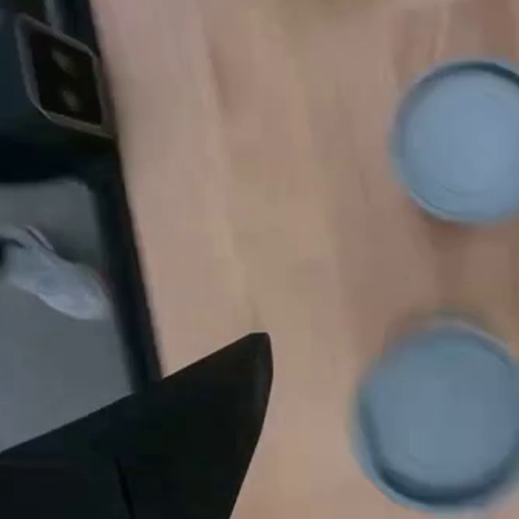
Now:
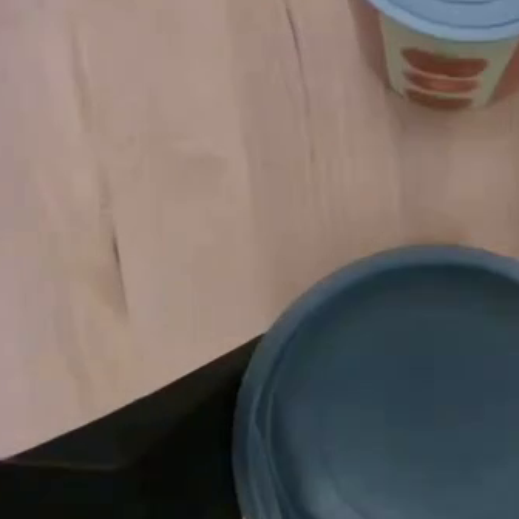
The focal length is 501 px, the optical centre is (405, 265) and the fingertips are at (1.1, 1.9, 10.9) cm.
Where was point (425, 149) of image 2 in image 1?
[449, 254]
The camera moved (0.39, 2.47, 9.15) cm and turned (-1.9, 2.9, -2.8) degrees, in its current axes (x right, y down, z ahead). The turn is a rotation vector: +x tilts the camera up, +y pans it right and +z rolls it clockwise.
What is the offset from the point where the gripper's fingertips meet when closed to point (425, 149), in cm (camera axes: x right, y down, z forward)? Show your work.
Same point in image 1: (449, 254)
Lens distortion: small
Without the rotation = (449, 254) rotated by (1.9, -2.9, 2.8) degrees = (424, 239)
Disparity in y = 239 - 149 = 90 px
Pixels from centre = 239 - 265 = -26 px
Depth = (focal length * move down - pixels from centre * move ahead) / disparity = (501 * 2.47 - (-26) * 9.15) / 90 = (1237.47 - (-237.9)) / 90 = 1475.37 / 90 = 16.4 cm
Right of the camera = (x - centre x) * depth / focal length = (425 - 405) * 16.4 / 501 = 0.7 cm
Down from the camera = (y - centre y) * depth / focal length = (149 - 265) * 16.4 / 501 = -3.8 cm
From the fingertips = (right, down, depth) - fingertips = (0.7, -3.8, 16.4) - (1.1, 1.9, 10.9) = (-0.4, -5.7, 5.5) cm
If I closed now, would that point be between the fingertips? no
